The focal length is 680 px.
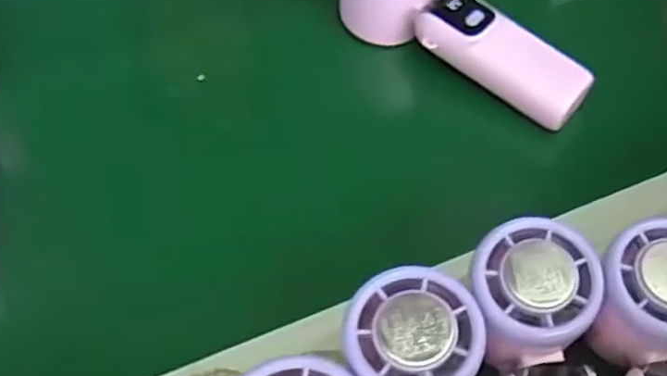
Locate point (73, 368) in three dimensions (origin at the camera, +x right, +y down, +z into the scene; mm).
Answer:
(-141, 101, 398)

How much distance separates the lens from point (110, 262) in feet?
1.410

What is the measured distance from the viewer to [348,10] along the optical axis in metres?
0.436

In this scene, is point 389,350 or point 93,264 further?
point 93,264

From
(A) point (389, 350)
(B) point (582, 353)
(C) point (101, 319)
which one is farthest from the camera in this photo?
(C) point (101, 319)

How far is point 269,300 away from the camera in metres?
0.482

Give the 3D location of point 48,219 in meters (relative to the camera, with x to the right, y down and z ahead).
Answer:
(-0.155, 0.020, 0.412)

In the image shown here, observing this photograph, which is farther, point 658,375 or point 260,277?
point 260,277

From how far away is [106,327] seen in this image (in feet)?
1.367

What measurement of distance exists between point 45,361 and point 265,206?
0.552 feet

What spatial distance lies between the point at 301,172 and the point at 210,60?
0.316 ft

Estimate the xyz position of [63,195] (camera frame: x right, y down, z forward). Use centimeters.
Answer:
(-15.0, 0.7, 42.4)

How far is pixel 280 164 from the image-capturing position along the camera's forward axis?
1.644 ft

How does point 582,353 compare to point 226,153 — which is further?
point 226,153

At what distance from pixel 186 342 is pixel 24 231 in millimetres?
112

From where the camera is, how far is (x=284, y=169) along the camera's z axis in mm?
501

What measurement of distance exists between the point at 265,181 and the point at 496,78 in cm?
18.2

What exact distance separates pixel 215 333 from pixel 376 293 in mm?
218

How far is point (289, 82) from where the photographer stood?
1.643 feet

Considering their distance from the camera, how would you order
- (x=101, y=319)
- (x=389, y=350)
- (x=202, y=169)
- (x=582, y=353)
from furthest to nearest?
(x=202, y=169)
(x=101, y=319)
(x=582, y=353)
(x=389, y=350)

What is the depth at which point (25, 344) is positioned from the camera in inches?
15.14

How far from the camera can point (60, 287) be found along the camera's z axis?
15.89 inches

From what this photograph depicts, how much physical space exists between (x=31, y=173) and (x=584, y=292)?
1.023 feet
